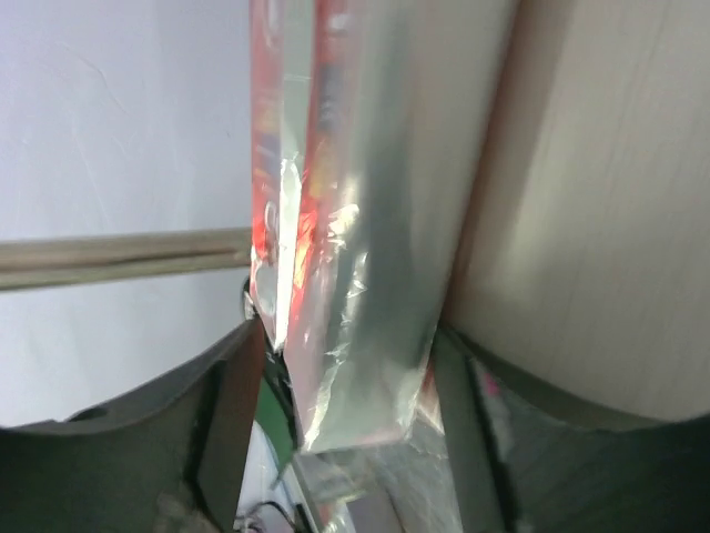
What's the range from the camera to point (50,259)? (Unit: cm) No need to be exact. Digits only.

22

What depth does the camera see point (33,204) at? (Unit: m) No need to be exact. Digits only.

0.50

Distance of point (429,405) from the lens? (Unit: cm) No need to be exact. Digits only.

15

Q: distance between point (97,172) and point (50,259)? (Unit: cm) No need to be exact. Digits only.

34

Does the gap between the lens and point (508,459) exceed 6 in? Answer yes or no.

no

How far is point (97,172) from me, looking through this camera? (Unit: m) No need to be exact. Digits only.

0.51

